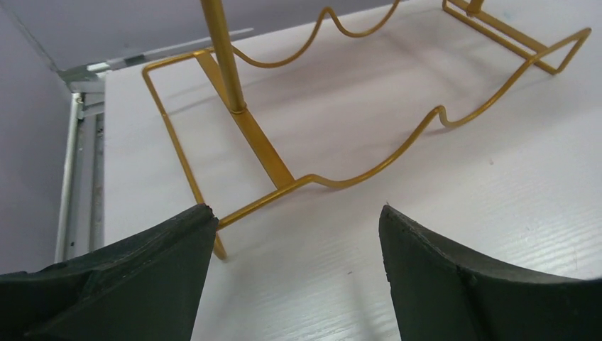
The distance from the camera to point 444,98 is 278 mm.
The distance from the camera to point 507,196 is 219 mm.
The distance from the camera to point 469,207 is 215 mm.
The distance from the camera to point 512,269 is 74 mm.
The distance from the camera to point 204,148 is 255 mm.
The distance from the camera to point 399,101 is 277 mm.
